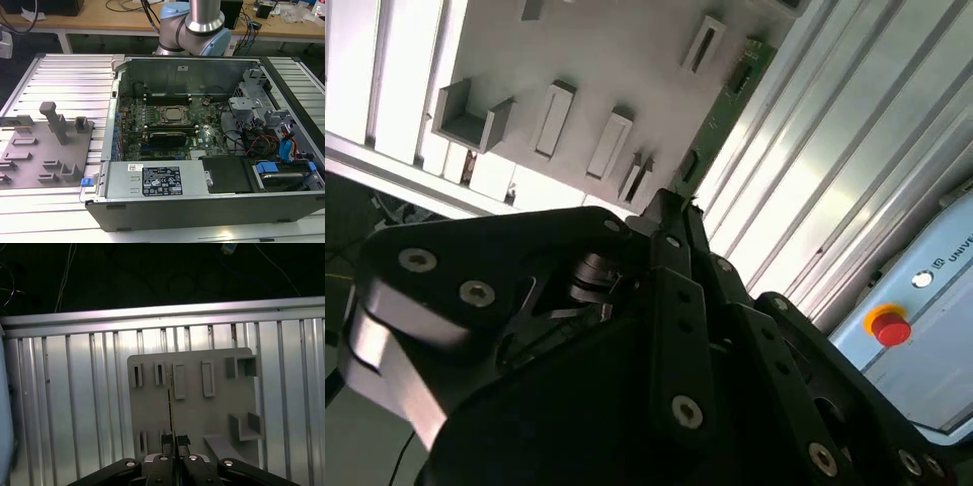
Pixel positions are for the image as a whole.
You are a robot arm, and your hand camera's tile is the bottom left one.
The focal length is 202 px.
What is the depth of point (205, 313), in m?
0.339
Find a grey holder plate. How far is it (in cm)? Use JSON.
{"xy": [219, 410], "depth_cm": 33.1}
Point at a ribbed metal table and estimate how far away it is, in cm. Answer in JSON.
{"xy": [76, 410], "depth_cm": 33.5}
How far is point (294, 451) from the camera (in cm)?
34.2
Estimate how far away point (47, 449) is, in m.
0.334
